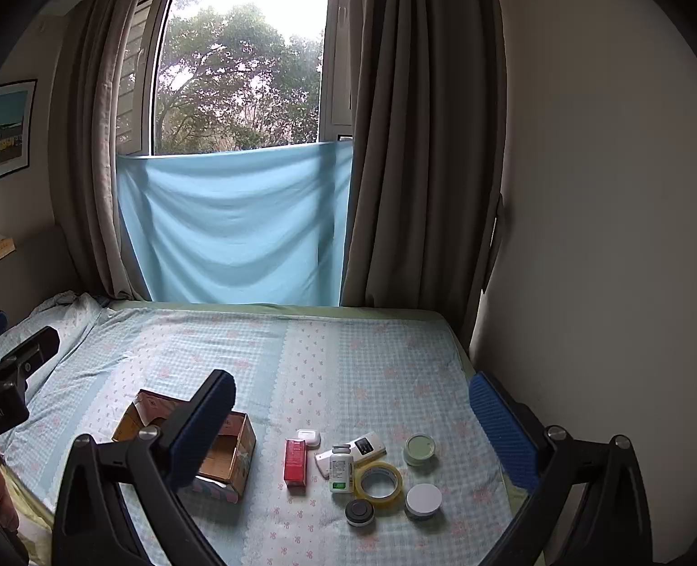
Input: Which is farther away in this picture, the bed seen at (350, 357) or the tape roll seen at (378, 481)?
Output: The bed
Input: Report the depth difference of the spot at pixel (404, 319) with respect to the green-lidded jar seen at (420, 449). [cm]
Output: 50.1 centimeters
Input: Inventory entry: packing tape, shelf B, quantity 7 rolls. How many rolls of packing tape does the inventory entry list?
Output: The entry lists 7 rolls of packing tape.
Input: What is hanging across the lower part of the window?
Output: It is a plain light blue cloth.
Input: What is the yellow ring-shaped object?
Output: A roll of tape
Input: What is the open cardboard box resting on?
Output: The open cardboard box is resting on the patterned bedding.
